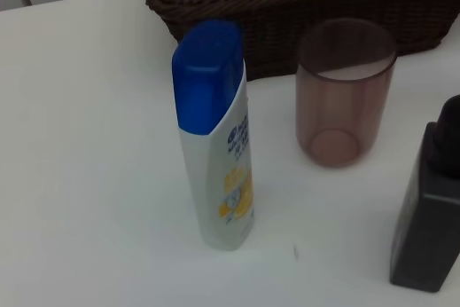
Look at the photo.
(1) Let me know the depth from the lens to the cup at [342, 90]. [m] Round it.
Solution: 0.38
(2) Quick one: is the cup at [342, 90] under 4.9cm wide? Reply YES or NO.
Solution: NO
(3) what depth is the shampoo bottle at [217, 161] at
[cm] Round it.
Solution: 34
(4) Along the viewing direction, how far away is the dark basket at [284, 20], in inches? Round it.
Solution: 18
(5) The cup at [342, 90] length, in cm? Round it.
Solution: 12
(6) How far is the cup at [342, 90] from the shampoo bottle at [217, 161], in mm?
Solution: 109
